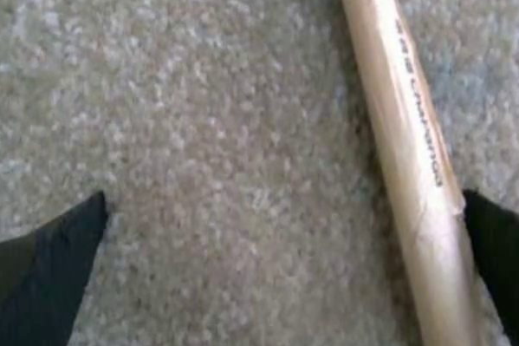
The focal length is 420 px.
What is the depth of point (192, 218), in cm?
13.1
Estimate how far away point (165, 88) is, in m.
0.135
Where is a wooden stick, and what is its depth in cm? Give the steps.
Location: (423, 189)
Edge pixels: (389, 195), (455, 180)
Span in pixels = sqrt((455 - 389)^2 + (195 - 180)^2) = 68 px
Real span ≈ 1.8 cm
Distance = focal length * real span / span in pixels = 420 * 1.8 / 68 = 11.1 cm
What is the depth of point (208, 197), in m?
0.131
